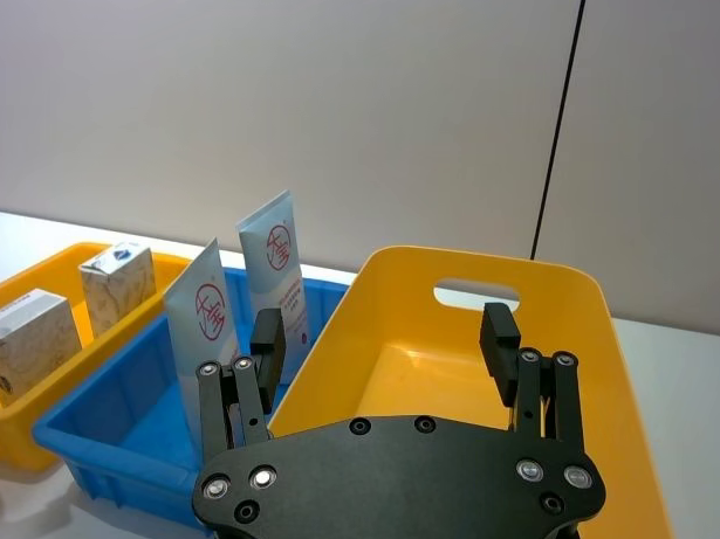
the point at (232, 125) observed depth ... 55.0 centimeters
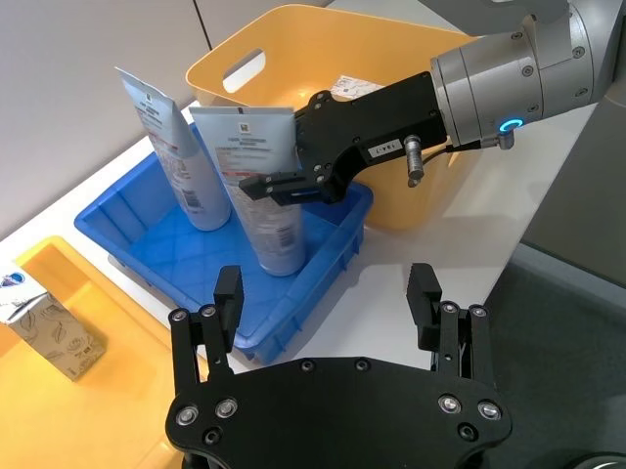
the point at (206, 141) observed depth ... 25.5 centimeters
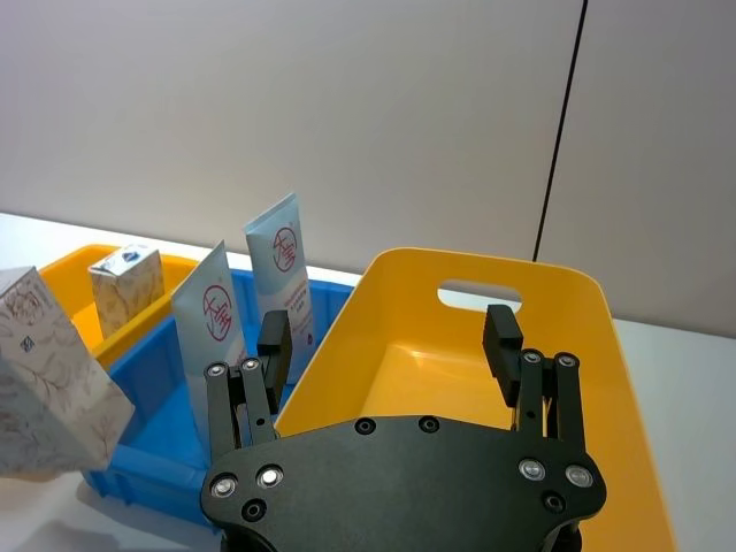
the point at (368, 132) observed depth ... 49.2 centimeters
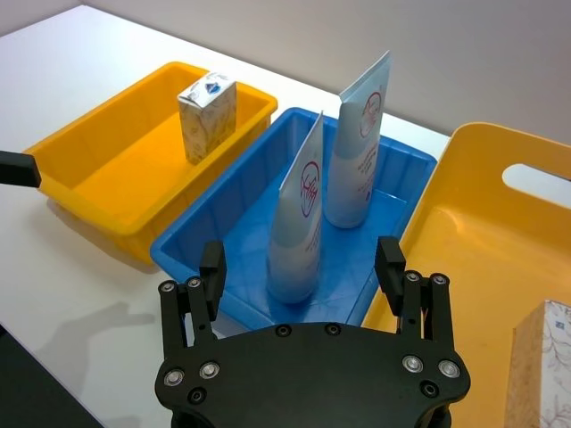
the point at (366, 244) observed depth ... 37.1 centimeters
